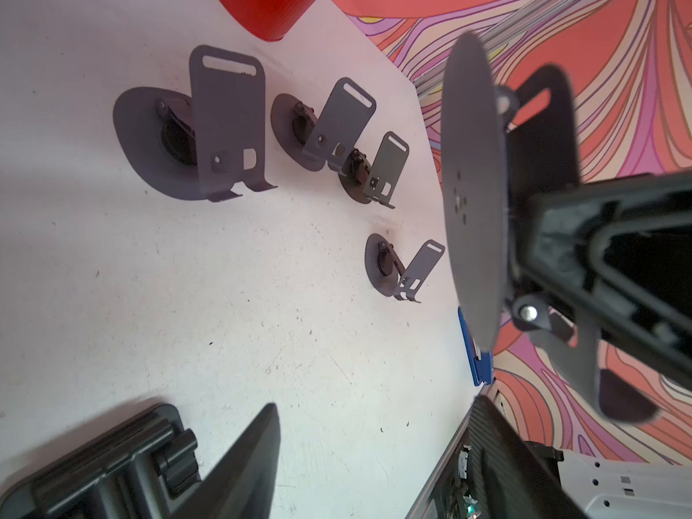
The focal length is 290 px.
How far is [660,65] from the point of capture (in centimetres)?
49.5

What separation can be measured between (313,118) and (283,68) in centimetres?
7.1

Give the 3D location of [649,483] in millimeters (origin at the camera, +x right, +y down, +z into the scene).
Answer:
(328, 226, 292)

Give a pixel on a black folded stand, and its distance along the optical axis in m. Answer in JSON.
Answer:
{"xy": [97, 466], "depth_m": 0.146}

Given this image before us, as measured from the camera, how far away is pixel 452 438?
459mm

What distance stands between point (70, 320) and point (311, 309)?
17.2 centimetres

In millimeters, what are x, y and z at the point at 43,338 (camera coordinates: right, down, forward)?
(-150, 37, 156)

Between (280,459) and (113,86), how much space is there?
0.913ft

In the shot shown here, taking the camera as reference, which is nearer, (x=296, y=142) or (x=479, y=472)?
(x=479, y=472)

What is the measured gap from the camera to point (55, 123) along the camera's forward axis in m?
0.18

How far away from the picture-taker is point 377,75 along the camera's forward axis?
566 mm

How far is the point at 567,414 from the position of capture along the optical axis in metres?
0.61

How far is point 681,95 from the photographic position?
0.48 metres

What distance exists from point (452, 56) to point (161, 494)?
0.22 meters

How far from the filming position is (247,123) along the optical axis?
209mm

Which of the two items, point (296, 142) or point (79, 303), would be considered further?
point (296, 142)

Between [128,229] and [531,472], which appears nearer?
[531,472]

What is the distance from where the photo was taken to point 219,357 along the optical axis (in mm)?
218
